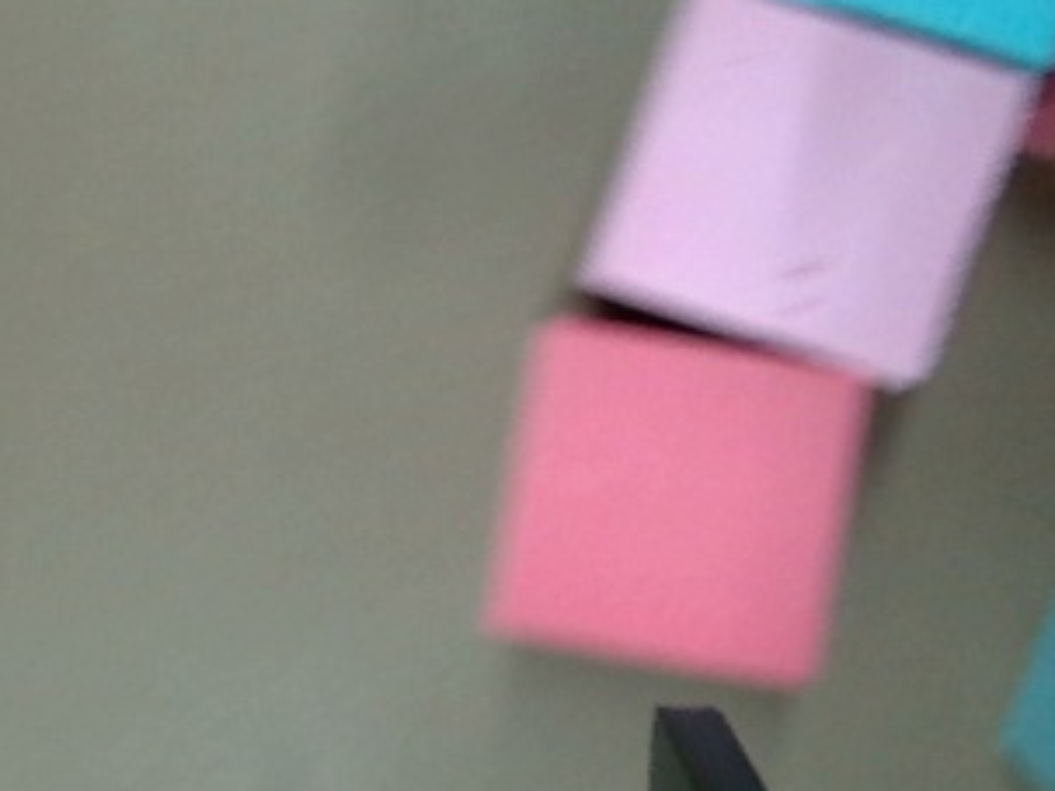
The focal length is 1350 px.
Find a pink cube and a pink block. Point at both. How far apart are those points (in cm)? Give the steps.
Pink cube: pixel (813, 165), depth: about 25.2 cm
Pink block: pixel (684, 468), depth: about 24.8 cm
Offset across the image: about 6.1 cm
Depth offset = 25.2 - 24.8 = 0.4 cm
Distance = sqrt(offset across the image^2 + depth offset^2) = sqrt(6.1^2 + 0.4^2) = 6.1 cm
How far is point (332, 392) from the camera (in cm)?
32.1
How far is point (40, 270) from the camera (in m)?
0.331
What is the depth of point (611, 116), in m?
0.312
